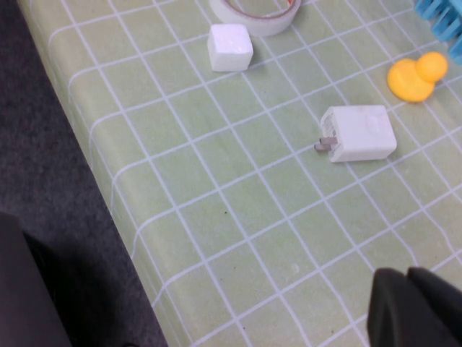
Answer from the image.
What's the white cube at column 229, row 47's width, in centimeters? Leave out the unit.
3.9
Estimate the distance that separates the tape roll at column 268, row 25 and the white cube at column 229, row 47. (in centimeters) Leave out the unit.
6.2
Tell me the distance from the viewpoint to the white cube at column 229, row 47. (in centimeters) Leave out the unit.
37.9
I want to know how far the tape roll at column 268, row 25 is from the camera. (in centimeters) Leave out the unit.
41.7
